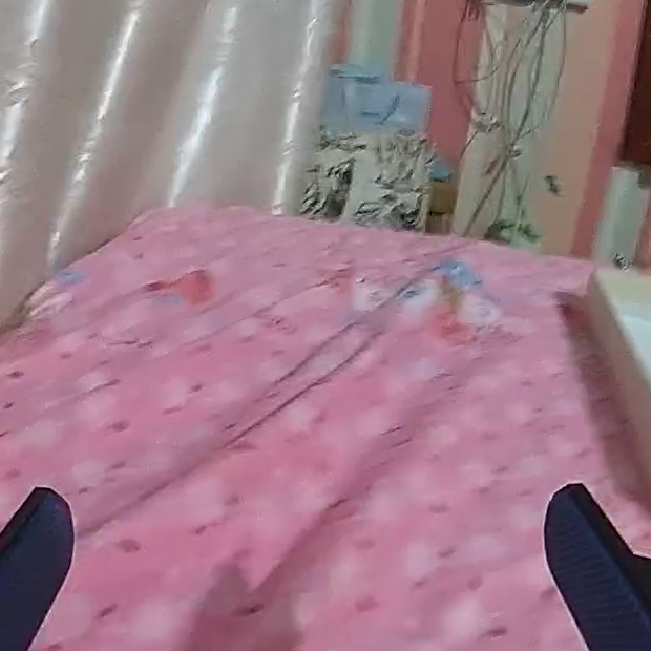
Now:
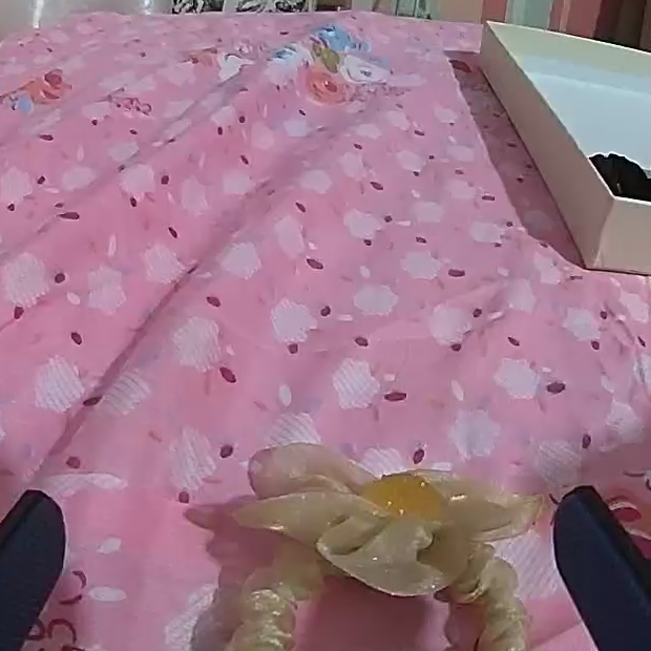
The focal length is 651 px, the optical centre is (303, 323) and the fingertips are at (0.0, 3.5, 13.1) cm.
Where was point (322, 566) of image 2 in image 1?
out of view
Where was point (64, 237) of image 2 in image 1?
[239, 465]
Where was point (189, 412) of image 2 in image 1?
[337, 632]
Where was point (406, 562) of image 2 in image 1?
out of view
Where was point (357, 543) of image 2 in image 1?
out of view
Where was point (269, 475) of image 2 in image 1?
out of view
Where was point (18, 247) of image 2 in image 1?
[194, 463]
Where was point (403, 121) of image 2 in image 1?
[516, 371]
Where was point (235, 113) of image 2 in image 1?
[376, 357]
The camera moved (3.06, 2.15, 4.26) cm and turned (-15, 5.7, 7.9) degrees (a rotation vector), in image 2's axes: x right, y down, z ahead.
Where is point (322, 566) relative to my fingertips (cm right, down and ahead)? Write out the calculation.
Same point in image 1: out of view, so can't triangulate
Depth by eye ≈ 13.4 cm
Right of the camera ≈ 0.4 cm
Down from the camera ≈ 5.3 cm
From the fingertips = (right, down, depth) − fingertips = (0.4, 5.3, 13.4) − (0.0, 3.5, 13.1) = (0.4, 1.8, 0.3) cm
Between the fingers? no
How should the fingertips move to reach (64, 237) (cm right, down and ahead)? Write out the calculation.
Same point in image 1: (239, 465)
Lens distortion: too large to triangulate
Depth by eye ≈ 19.0 cm
Right of the camera ≈ -7.4 cm
Down from the camera ≈ -2.6 cm
From the fingertips = (right, down, depth) − fingertips = (-7.4, -2.6, 19.0) − (0.0, 3.5, 13.1) = (-7.4, -6.1, 5.9) cm
Between the fingers? no
